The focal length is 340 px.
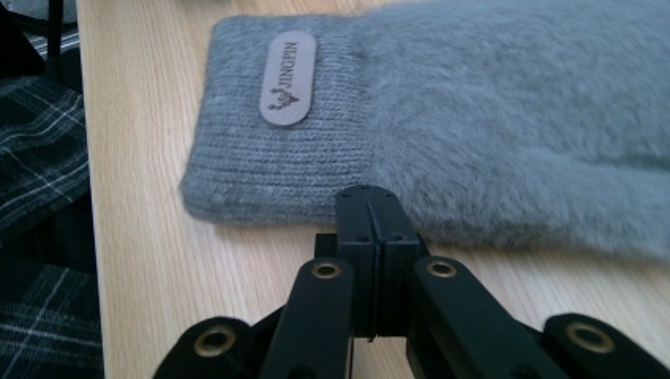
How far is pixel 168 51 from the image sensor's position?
167mm

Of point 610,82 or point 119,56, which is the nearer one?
point 610,82

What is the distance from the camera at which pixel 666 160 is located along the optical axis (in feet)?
0.368

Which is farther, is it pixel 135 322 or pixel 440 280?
pixel 135 322

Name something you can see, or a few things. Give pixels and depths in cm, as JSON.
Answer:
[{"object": "little oval label", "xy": [288, 76], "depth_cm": 12.4}]

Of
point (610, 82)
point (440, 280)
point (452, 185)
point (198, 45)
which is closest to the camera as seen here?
point (440, 280)

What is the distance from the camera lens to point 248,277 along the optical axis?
12.1 centimetres

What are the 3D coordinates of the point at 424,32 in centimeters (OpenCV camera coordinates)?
(3.8, -6.6, 14.4)

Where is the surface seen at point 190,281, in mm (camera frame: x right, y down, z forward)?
(-51, 33, 120)

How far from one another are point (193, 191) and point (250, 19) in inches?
3.07

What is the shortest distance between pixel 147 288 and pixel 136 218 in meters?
0.028

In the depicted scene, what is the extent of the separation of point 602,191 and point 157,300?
14.9 cm

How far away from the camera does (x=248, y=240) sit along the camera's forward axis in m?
0.127

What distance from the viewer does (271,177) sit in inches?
4.48

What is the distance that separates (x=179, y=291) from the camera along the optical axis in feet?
0.392

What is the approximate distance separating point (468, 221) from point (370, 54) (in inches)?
3.23

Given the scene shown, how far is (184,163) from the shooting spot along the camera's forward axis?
141mm

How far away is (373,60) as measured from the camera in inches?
5.54
